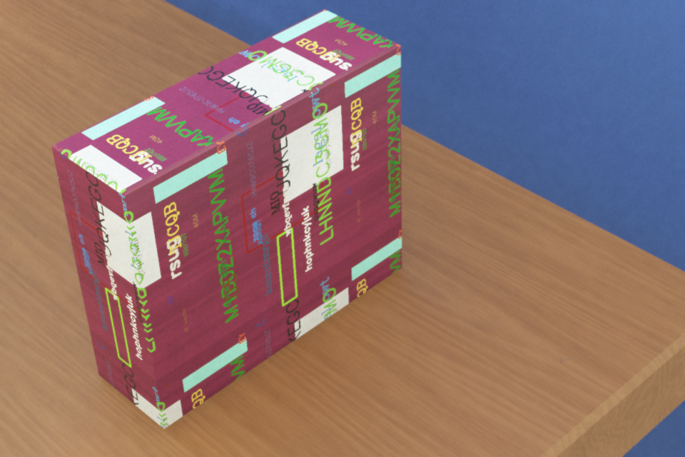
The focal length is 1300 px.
Input: 20cm — is the spot at pixel (x=349, y=245) closer than that to the camera? Reply YES or NO.
Output: NO
Input: From this vantage point, how far off is the box at (x=236, y=210)?
Output: 31.9cm
Input: How much extra distance from the camera does the spot at pixel (x=501, y=314) have compared with the spot at pixel (x=165, y=178)?
Output: 7.1cm
Input: How far does the camera sit from the spot at pixel (x=99, y=49)?
Output: 49.2cm
Input: I'm wondering how far the box at (x=236, y=210) is from the spot at pixel (x=349, y=245).
Output: 5.0cm
Input: In this photo, does the spot at pixel (x=564, y=296) lie less than 50cm from the point the shot was taken from? Reply YES or NO.
Output: YES
Input: What is the depth value of the spot at pixel (x=113, y=154)?
Output: 30.1cm
